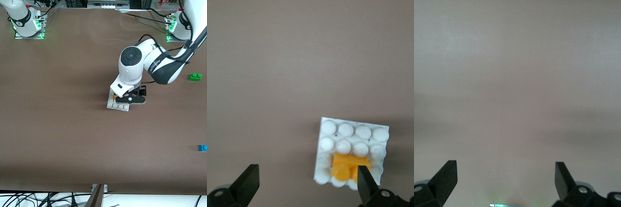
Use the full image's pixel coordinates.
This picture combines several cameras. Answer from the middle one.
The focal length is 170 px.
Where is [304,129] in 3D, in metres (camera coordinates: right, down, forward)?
(-0.012, 0.051, 0.335)

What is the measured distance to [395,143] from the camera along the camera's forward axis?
307 mm

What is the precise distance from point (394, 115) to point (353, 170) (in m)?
0.128

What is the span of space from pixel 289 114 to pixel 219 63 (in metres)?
0.178

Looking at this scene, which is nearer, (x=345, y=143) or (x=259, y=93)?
(x=345, y=143)

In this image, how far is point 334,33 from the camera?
311mm

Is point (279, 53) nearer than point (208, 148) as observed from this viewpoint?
Yes

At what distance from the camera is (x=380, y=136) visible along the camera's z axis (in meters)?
0.290

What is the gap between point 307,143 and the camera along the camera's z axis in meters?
0.336

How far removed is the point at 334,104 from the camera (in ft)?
1.055

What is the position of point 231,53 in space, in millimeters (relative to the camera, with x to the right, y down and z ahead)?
(-159, -101, 347)

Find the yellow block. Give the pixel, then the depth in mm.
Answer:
[350, 165], 278 mm

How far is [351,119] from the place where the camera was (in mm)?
319

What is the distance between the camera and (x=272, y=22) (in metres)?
0.328

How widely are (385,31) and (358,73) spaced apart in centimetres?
8.8

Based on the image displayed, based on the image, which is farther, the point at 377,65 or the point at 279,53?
the point at 279,53

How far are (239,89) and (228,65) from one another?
2.10 inches

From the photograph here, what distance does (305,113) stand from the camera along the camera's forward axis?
1.089 ft
